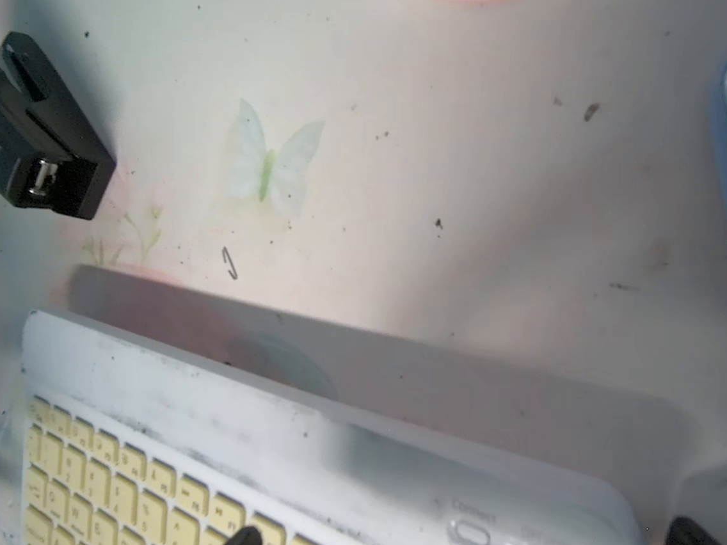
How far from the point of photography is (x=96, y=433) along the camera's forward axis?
0.189 meters

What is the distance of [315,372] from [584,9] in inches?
4.89

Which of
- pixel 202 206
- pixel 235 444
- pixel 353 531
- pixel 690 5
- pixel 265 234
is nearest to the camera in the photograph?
pixel 690 5

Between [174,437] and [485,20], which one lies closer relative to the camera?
[485,20]

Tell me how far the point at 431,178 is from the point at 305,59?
0.063 m

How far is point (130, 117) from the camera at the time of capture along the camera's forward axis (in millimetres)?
213

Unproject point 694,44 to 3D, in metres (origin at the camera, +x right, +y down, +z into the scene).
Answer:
(0.073, -0.047, 0.085)

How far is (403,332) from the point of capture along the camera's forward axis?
5.01 inches

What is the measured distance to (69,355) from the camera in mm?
200

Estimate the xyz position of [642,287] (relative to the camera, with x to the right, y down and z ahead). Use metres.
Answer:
(0.064, 0.003, 0.089)

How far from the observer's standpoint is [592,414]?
0.094 m

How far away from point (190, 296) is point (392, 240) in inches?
3.77

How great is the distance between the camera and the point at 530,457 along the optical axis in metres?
0.093

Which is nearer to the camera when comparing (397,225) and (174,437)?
(397,225)

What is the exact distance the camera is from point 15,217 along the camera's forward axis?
0.913 ft

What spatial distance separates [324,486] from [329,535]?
0.042 feet

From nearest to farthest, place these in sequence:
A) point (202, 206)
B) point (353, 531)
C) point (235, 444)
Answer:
1. point (353, 531)
2. point (235, 444)
3. point (202, 206)

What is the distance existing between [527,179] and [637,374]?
5.2 cm

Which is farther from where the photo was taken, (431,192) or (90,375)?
(90,375)

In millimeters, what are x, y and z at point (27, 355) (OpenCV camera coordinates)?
(-142, 35, 222)

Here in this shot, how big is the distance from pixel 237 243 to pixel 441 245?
8.4cm

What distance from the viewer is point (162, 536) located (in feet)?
0.541

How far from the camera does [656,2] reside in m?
0.090
